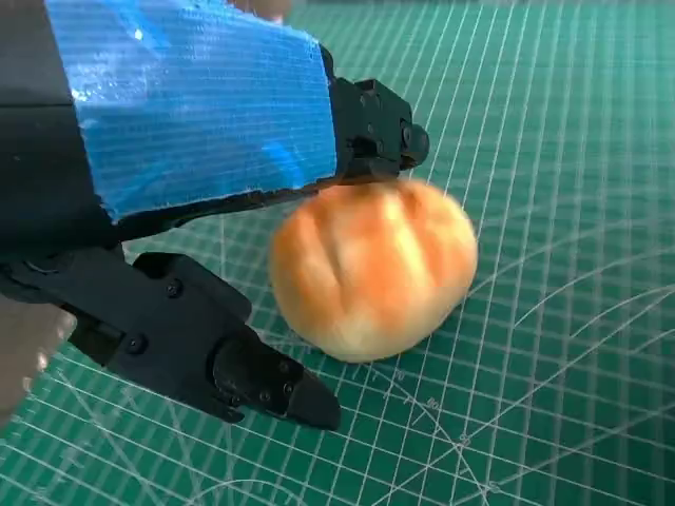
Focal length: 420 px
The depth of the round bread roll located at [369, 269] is 13.5cm.
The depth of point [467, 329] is 16.2cm.
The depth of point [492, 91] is 23.2cm.
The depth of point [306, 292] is 13.7cm.
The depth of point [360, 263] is 13.5cm.
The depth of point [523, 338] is 15.6cm.
